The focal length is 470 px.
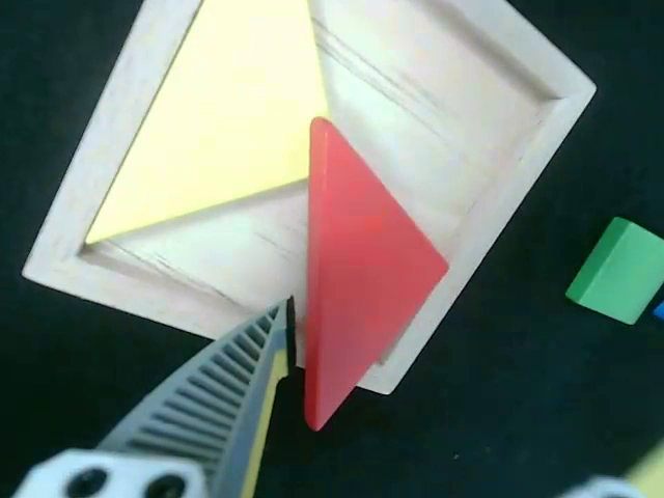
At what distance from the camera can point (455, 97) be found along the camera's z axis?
0.471 feet

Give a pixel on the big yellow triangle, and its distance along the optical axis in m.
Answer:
[223, 115], 0.120 m

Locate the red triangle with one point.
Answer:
(358,270)

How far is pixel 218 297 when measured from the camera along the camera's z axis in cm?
14.2

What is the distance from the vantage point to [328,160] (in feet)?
0.39

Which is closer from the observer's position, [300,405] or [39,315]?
[39,315]

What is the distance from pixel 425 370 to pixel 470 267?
46mm

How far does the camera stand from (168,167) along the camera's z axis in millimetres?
121

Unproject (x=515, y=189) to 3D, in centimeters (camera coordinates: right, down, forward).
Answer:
(6.4, -1.8, 15.5)

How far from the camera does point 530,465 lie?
8.60 inches

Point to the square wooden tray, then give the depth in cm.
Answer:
(498, 208), 15.6 cm

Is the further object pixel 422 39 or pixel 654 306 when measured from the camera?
pixel 654 306

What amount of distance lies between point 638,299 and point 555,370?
4.4cm

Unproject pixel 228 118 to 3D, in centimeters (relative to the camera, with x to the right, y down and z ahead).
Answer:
(-2.3, -3.2, 12.1)

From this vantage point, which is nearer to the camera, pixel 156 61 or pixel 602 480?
pixel 156 61

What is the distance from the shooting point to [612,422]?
227mm

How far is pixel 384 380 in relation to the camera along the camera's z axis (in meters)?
0.17

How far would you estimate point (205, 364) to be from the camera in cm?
10.0

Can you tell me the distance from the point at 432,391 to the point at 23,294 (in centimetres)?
14.2

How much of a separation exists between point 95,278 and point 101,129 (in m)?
0.04
